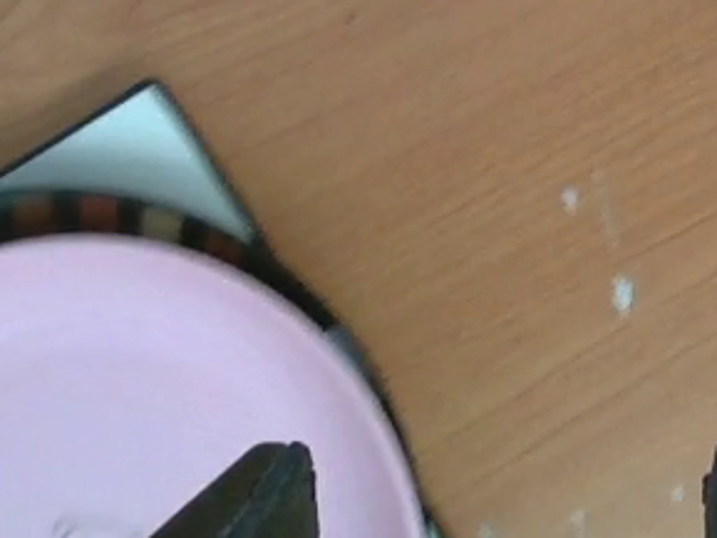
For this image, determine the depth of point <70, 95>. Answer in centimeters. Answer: 35.4 centimeters
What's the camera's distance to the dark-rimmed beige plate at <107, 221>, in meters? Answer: 0.303 meters
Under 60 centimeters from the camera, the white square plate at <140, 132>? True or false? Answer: True
